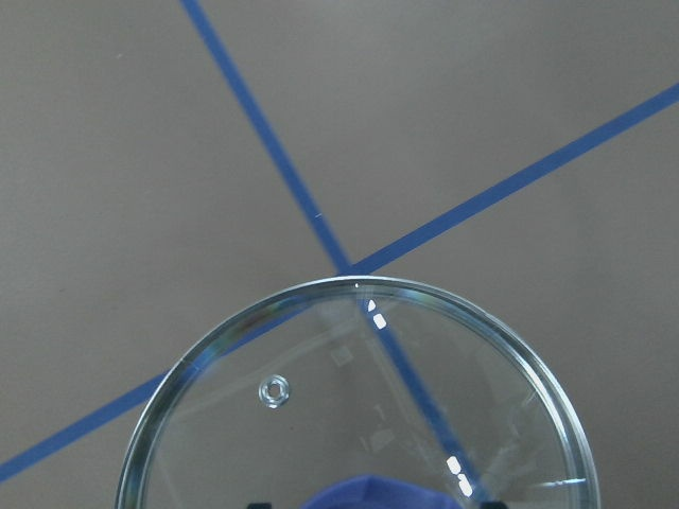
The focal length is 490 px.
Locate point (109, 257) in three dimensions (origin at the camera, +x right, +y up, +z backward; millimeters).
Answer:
(-151, 0, -323)

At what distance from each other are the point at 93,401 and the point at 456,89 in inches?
12.21

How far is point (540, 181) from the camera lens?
1.038 feet

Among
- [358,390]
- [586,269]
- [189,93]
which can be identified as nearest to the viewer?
[358,390]

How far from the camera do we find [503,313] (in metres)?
0.310

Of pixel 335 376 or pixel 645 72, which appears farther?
pixel 645 72

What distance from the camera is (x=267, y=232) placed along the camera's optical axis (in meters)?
0.320

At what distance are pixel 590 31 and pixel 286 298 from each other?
0.900 feet

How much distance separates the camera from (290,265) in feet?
1.042

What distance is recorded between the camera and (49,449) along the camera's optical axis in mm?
313

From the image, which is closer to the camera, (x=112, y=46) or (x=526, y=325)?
(x=526, y=325)

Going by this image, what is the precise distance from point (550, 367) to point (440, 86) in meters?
0.193

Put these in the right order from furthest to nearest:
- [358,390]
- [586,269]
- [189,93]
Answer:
[189,93], [586,269], [358,390]

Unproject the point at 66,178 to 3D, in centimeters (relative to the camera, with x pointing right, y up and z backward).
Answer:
(-18.3, 5.2, -33.0)

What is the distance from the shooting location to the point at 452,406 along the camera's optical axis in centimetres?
28.4

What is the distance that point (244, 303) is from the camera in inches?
12.46

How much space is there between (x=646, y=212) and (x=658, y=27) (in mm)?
125

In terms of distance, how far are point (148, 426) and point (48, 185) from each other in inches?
8.19

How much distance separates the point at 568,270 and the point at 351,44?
205mm

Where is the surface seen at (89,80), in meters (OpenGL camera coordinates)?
(-0.171, 0.121, -0.336)

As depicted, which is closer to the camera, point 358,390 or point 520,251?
point 358,390

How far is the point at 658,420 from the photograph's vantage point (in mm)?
301

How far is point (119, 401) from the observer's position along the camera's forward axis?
1.031ft
